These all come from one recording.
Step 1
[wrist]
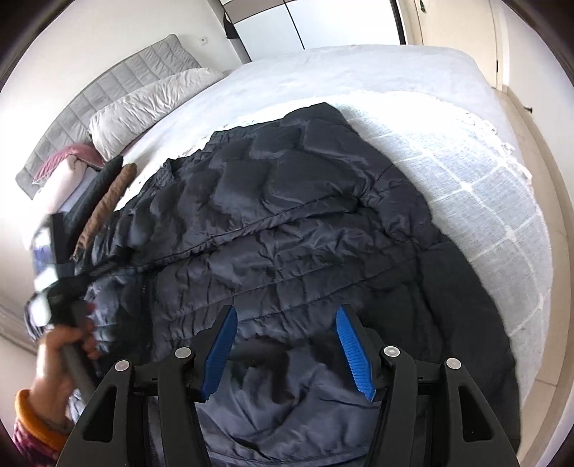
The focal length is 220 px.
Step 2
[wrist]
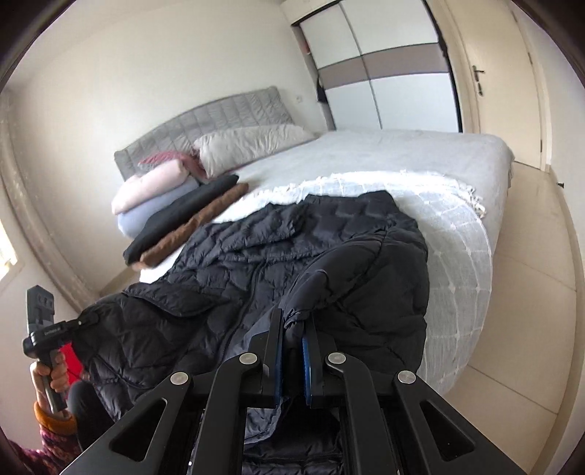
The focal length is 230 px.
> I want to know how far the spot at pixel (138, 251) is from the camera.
Approx. 685 millimetres.
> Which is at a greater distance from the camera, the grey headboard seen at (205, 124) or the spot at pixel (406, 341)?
The grey headboard seen at (205, 124).
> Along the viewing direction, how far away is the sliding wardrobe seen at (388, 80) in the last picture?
Approx. 1527 millimetres.
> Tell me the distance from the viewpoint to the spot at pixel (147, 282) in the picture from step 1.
Approx. 223 millimetres.
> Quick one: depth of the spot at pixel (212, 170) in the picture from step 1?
Approx. 252 millimetres.
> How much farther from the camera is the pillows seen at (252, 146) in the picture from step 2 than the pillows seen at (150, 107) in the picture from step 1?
596 millimetres.
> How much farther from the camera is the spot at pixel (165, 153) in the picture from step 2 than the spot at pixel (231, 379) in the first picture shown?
1071 millimetres.
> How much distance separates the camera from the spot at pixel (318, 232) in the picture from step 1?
Approx. 173 millimetres.
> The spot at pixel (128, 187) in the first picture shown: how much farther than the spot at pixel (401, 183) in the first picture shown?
Approx. 368 millimetres.
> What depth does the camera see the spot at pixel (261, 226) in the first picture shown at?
Approx. 186 millimetres.
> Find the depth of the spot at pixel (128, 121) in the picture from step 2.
Approx. 1192 millimetres.
